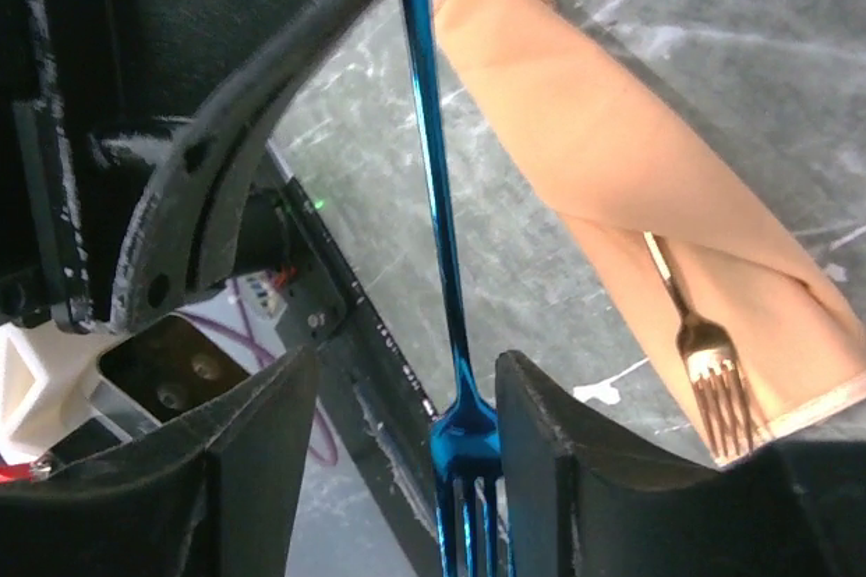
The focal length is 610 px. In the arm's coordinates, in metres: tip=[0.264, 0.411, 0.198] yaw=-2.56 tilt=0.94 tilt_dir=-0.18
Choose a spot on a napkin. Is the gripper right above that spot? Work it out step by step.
Napkin: pixel (618, 166)
Where the gripper would land: (687, 252)
Offset right in the picture ≈ -0.030 m
Offset up in the picture ≈ 0.035 m
Picture right, in the arm's axes = (cos(yaw), sin(yaw)) = (cos(-2.56), sin(-2.56)) = (-0.836, -0.549)
Picture up, in the arm's axes = (-sin(yaw), cos(yaw)) = (0.549, -0.836)
Move = offset right × picture right + offset up × picture up = -0.030 × (-0.836, -0.549) + 0.035 × (0.549, -0.836) = (0.044, -0.013) m
Goal = tip + move = (0.264, 0.411) + (0.044, -0.013) = (0.308, 0.398) m
Length of the move = √(0.044² + (-0.013)²) = 0.046 m
Lined up (within 0.02 m)? 0.046 ≥ 0.02, so no
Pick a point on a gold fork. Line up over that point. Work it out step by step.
Gold fork: pixel (704, 344)
Where the gripper would land: (687, 252)
Offset right in the picture ≈ 0.011 m
Offset up in the picture ≈ -0.042 m
Picture right, in the arm's axes = (cos(yaw), sin(yaw)) = (cos(-2.56), sin(-2.56)) = (-0.836, -0.549)
Picture up, in the arm's axes = (-sin(yaw), cos(yaw)) = (0.549, -0.836)
Move = offset right × picture right + offset up × picture up = 0.011 × (-0.836, -0.549) + (-0.042) × (0.549, -0.836) = (-0.032, 0.029) m
Goal = tip + move = (0.264, 0.411) + (-0.032, 0.029) = (0.232, 0.440) m
Length of the move = √((-0.032)² + 0.029²) = 0.043 m
Lined up to begin with (within 0.02 m)? 0.043 ≥ 0.02, so no
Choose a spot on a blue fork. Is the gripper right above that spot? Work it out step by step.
Blue fork: pixel (466, 446)
Where the gripper would land: (687, 252)
Offset right in the picture ≈ 0.015 m (measured parallel to the ground, though from here the point appears left of the landing spot)
Offset up in the picture ≈ -0.022 m
Picture right, in the arm's axes = (cos(yaw), sin(yaw)) = (cos(-2.56), sin(-2.56)) = (-0.836, -0.549)
Picture up, in the arm's axes = (-sin(yaw), cos(yaw)) = (0.549, -0.836)
Move = offset right × picture right + offset up × picture up = 0.015 × (-0.836, -0.549) + (-0.022) × (0.549, -0.836) = (-0.025, 0.010) m
Goal = tip + move = (0.264, 0.411) + (-0.025, 0.010) = (0.239, 0.421) m
Length of the move = √((-0.025)² + 0.010²) = 0.027 m
Lined up (within 0.02 m)? 0.027 ≥ 0.02, so no
